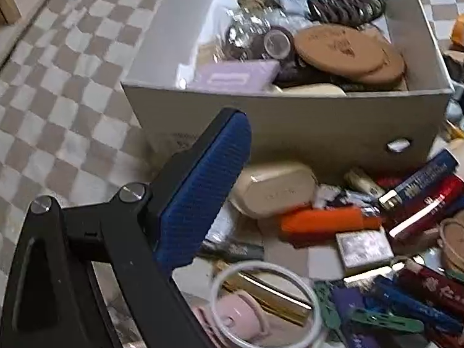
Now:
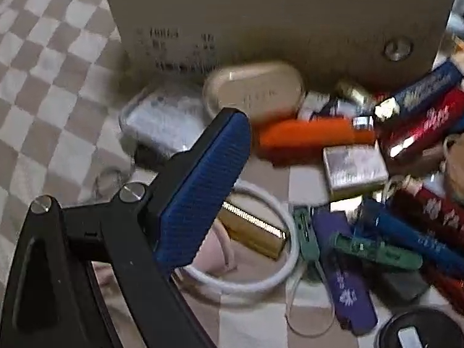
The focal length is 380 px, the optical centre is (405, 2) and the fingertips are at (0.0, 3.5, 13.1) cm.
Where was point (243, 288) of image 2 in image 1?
out of view
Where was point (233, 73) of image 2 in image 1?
[256, 176]
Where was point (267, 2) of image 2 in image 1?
[281, 116]
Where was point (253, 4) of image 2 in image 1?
[269, 117]
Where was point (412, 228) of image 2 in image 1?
[414, 299]
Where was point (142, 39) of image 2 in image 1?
[166, 140]
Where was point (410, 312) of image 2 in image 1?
out of view
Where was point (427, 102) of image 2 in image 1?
[426, 191]
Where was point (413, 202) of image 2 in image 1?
[415, 278]
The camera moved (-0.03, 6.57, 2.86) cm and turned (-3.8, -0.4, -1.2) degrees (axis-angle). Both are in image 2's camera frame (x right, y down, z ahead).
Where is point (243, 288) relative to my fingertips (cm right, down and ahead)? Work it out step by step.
In image 1: out of view, so can't triangulate
Depth by eye ~ 14.7 cm
Right of the camera ~ -8.7 cm
Down from the camera ~ 15.4 cm
Offset = (right, down, depth) - fingertips = (-8.7, 15.4, 14.7) - (0.0, 3.5, 13.1) = (-8.7, 11.9, 1.6) cm
Between the fingers? no
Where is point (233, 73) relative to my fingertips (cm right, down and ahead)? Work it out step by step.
In image 1: (256, 176)
Lens distortion: too large to triangulate
Depth by eye ~ 23.2 cm
Right of the camera ~ -11.4 cm
Down from the camera ~ 4.8 cm
Offset = (right, down, depth) - fingertips = (-11.4, 4.8, 23.2) - (0.0, 3.5, 13.1) = (-11.4, 1.3, 10.1) cm
Between the fingers? no
